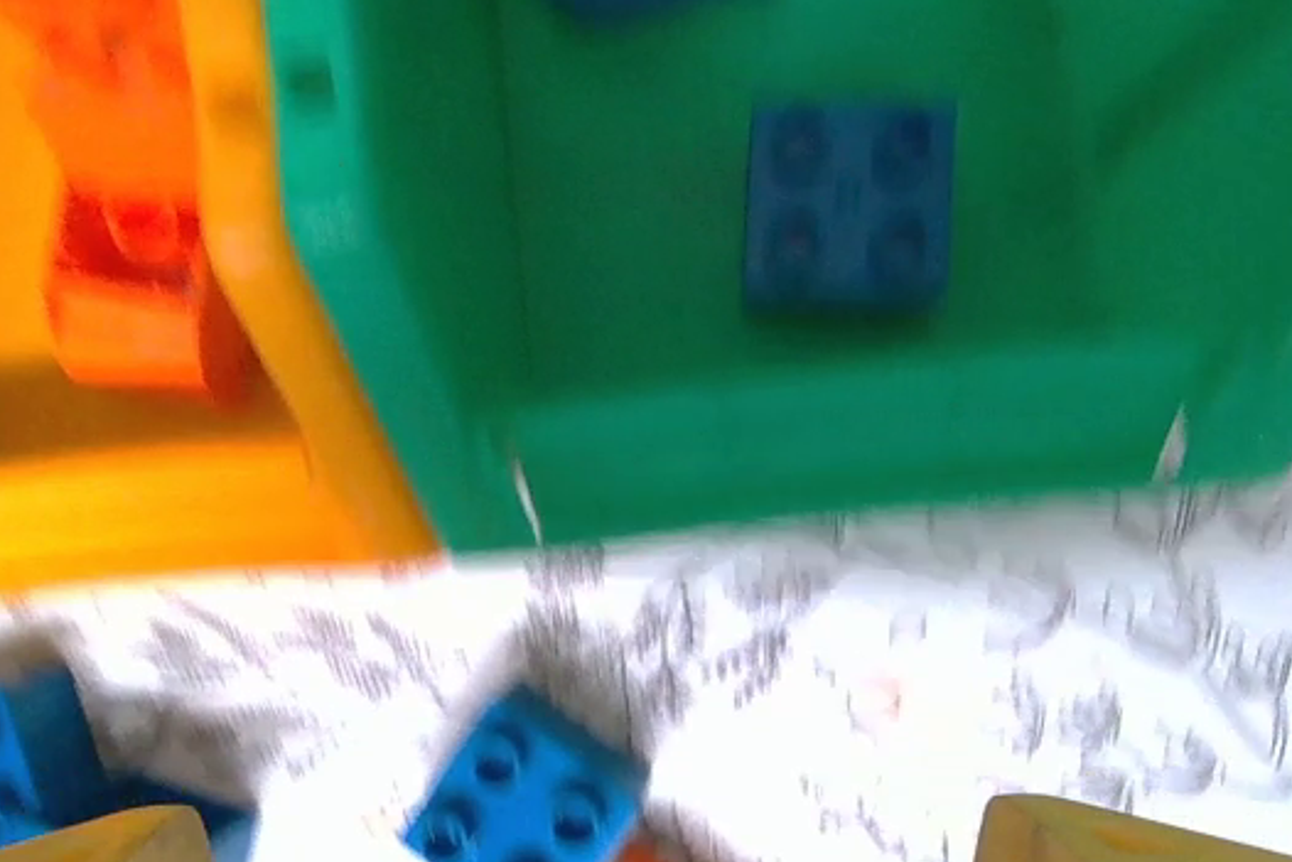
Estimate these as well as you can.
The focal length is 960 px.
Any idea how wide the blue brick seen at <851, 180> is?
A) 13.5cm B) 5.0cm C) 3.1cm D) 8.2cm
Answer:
C
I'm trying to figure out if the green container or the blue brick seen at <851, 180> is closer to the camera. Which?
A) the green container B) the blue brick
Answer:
B
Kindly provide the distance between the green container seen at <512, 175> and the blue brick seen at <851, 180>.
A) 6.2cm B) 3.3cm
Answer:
A
